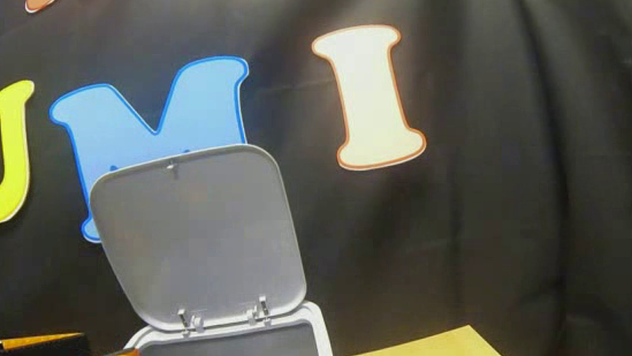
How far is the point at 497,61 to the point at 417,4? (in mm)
about 212 millimetres
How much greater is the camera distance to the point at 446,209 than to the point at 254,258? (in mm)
about 308 millimetres
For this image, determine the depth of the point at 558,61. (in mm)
about 596 millimetres
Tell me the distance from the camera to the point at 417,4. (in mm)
about 648 millimetres
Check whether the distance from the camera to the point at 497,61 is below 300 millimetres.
no
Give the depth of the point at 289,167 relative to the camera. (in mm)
about 629 millimetres
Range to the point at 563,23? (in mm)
about 563 millimetres
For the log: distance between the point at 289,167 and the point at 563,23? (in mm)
about 633 millimetres
